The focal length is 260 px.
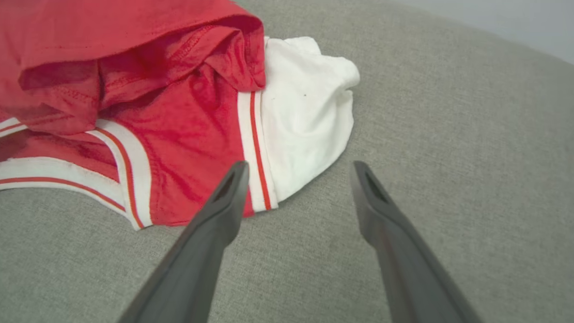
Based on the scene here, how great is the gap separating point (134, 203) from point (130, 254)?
0.039m

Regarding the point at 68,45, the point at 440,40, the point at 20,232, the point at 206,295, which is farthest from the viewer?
the point at 440,40

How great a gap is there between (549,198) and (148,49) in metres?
0.342

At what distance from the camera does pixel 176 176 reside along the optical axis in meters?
0.177

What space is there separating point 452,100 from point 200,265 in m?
0.257

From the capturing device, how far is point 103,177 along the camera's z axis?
17.8 cm

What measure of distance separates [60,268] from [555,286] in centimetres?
36.0

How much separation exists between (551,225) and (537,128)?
0.311ft

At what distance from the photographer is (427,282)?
6.0cm

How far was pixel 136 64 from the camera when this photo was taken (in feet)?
0.590

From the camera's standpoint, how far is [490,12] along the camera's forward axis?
1.258 ft

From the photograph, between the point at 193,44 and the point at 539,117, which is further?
the point at 539,117

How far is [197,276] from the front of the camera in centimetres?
6.5

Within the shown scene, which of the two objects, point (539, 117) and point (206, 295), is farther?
point (539, 117)

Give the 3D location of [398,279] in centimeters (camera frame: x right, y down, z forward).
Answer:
(2.9, 3.0, 6.4)

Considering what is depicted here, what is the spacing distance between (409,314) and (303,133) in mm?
142

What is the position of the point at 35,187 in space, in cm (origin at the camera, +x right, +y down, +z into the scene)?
(-19.0, 2.0, 18.9)

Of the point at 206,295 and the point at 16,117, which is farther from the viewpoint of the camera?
the point at 16,117

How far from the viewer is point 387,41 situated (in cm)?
25.8

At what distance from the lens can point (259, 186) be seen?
0.171m

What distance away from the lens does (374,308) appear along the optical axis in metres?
0.166

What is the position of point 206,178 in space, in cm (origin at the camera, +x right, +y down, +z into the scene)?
(-5.6, 1.1, 17.8)

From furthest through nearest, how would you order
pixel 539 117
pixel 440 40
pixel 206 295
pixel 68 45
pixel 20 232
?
pixel 440 40
pixel 539 117
pixel 20 232
pixel 68 45
pixel 206 295
